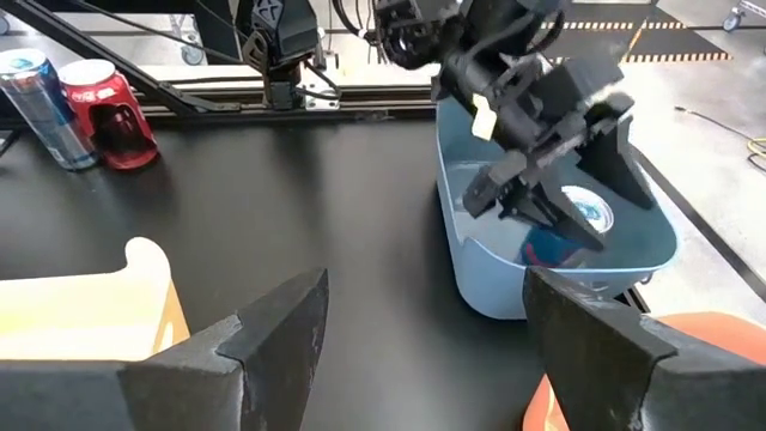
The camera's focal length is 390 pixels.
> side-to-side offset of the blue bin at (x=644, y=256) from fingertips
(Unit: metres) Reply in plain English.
In the left-right direction, the blue bin is displaced from the claw by 0.222 m to the right.
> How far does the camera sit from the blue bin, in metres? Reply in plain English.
Along the camera's viewing axis, the blue bin is 0.351 m out.
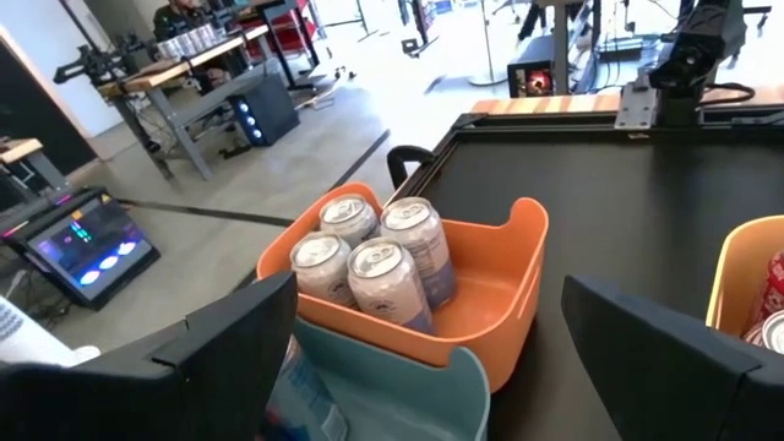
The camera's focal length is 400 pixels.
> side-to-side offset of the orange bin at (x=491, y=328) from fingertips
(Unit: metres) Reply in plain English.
In the left-right direction, the orange bin at (x=491, y=328) is displaced from the claw by 0.062 m to the right.
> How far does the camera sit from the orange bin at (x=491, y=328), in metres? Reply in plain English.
Along the camera's viewing axis, the orange bin at (x=491, y=328) is 0.300 m out.
